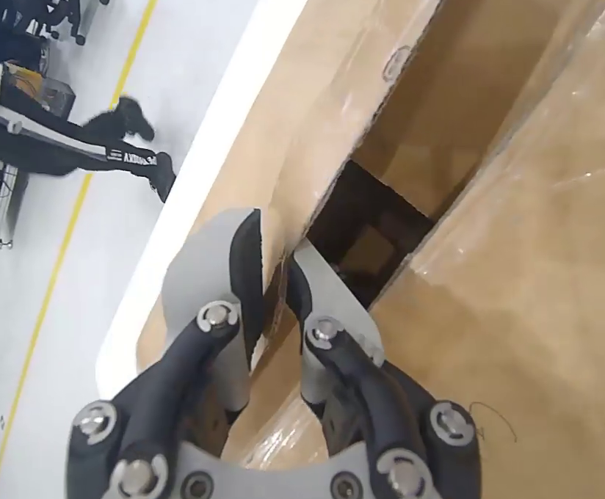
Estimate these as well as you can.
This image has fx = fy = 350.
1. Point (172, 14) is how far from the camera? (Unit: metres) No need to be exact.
1.65 m.
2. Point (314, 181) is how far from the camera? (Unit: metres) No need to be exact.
0.13 m.
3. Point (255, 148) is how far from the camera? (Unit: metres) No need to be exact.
0.19 m.
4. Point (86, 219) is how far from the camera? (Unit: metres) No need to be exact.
2.04 m.
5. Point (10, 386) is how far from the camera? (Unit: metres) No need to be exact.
2.76 m.
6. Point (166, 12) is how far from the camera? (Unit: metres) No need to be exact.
1.68 m.
